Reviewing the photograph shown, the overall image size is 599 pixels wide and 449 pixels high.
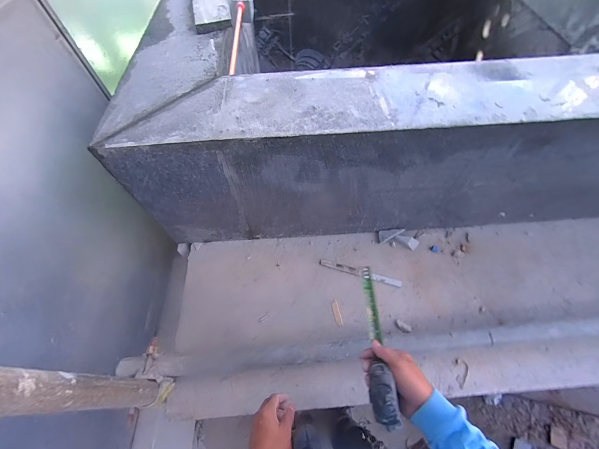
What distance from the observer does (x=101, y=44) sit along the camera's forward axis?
139.5cm

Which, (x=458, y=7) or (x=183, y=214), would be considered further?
(x=458, y=7)

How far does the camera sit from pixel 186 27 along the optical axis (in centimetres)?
68.3

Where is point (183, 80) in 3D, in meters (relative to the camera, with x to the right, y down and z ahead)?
(-0.251, -0.312, 0.566)

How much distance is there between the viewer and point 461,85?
532 mm

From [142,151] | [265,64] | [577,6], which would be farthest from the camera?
[265,64]

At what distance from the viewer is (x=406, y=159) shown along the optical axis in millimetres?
548

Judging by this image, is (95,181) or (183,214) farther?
(95,181)

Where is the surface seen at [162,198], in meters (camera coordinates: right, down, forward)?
(-0.321, -0.062, 0.617)

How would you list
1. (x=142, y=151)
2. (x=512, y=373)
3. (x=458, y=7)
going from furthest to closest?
(x=458, y=7)
(x=512, y=373)
(x=142, y=151)

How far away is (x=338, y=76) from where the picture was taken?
0.564 meters

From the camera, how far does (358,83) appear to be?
54.8 centimetres

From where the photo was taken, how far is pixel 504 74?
547 millimetres

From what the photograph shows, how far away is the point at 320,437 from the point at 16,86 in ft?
4.992

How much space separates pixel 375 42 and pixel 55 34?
1454 millimetres

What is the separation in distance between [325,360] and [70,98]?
3.042 ft

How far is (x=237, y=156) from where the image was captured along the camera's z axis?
518 mm

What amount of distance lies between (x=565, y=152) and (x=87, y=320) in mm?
1242

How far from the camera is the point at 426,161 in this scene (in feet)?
1.816

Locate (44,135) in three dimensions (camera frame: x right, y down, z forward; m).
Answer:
(-0.600, -0.209, 0.618)

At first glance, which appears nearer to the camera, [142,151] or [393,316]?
[142,151]

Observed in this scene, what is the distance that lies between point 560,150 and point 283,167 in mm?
596

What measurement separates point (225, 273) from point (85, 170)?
486mm
